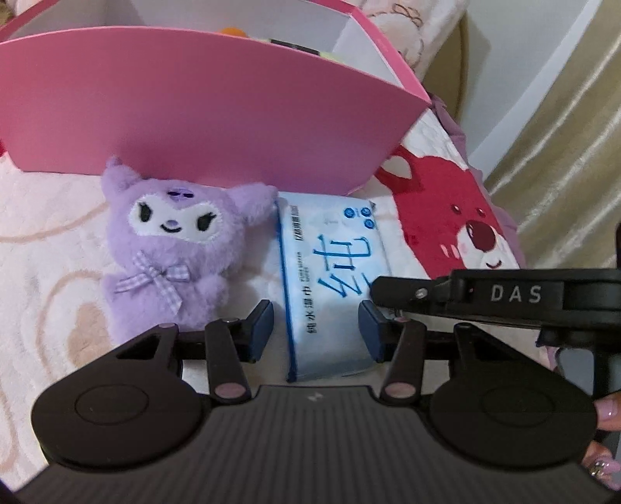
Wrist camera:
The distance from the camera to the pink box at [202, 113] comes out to 14cm.
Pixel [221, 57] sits 11cm from the camera.
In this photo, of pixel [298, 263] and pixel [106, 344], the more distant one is pixel [298, 263].
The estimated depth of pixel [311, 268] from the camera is 17cm.
